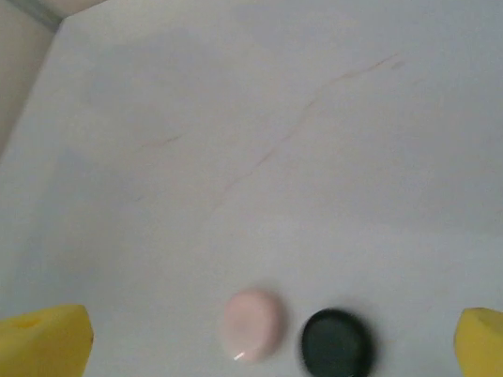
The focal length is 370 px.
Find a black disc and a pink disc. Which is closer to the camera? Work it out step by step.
Black disc: pixel (337, 348), depth ≈ 22.4 cm
Pink disc: pixel (251, 324), depth ≈ 27.4 cm
Depths: 22.4 < 27.4
Closer to the camera: black disc
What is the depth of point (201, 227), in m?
0.343
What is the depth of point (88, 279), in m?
0.407
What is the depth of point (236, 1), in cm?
43.9
